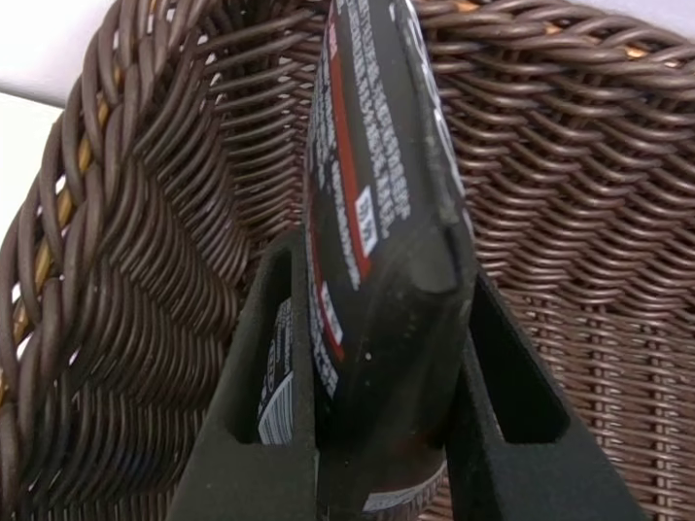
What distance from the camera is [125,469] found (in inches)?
5.81

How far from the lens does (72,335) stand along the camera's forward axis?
11.4cm

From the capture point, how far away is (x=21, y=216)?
0.355 feet

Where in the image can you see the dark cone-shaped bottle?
[373, 212]

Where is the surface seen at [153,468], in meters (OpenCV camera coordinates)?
(-0.052, 0.056, 0.164)

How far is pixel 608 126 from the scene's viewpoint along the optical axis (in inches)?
6.58

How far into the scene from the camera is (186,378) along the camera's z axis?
180 mm

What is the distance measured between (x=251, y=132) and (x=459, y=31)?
5.9 cm

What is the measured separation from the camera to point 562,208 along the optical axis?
7.82 inches

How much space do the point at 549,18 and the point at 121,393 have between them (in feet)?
0.433

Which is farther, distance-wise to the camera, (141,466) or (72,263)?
(141,466)

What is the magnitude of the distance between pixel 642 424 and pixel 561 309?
47 millimetres

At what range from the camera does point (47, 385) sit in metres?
0.107

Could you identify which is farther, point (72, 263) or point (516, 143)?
point (516, 143)

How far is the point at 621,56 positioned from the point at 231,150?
0.325 ft

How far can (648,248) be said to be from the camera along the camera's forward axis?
0.209 m

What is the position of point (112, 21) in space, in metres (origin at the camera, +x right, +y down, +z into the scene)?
(-0.048, -0.049, 0.125)

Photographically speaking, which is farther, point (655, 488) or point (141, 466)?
point (655, 488)
